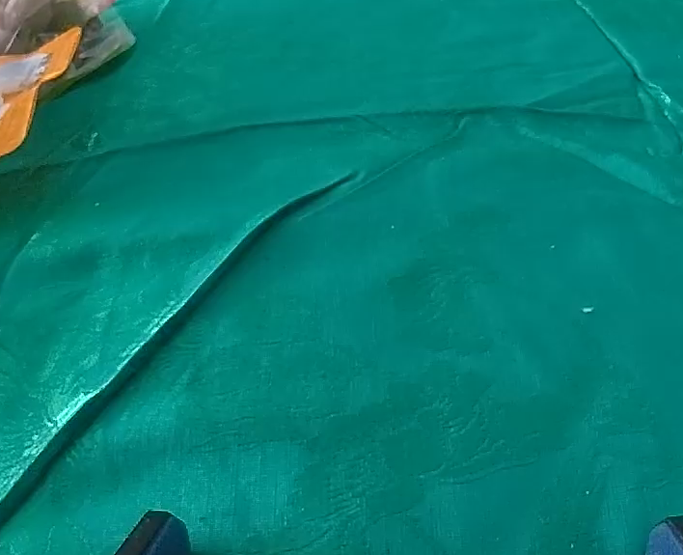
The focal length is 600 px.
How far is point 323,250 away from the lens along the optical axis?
174 mm

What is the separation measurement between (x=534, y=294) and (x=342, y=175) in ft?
0.256

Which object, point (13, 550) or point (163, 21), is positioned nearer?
point (13, 550)

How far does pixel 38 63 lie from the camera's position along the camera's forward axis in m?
0.230

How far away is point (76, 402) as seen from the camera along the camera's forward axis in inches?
5.70

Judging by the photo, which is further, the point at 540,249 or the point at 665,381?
the point at 540,249

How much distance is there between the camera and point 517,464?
12.1 cm

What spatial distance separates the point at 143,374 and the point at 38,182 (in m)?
0.124

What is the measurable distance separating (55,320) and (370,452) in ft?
0.345

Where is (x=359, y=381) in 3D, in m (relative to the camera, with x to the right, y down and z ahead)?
(0.004, 0.025, 0.140)

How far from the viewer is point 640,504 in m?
0.110

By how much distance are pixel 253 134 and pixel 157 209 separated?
0.165ft

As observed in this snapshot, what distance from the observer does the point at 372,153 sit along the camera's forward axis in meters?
0.206

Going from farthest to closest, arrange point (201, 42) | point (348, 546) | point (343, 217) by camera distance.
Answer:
point (201, 42) → point (343, 217) → point (348, 546)

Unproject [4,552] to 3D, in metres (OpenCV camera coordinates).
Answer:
(-0.084, 0.062, 0.116)

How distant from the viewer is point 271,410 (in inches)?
5.42

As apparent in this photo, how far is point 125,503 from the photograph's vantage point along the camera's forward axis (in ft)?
0.406

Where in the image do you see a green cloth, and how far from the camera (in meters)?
(418, 295), 0.157 meters
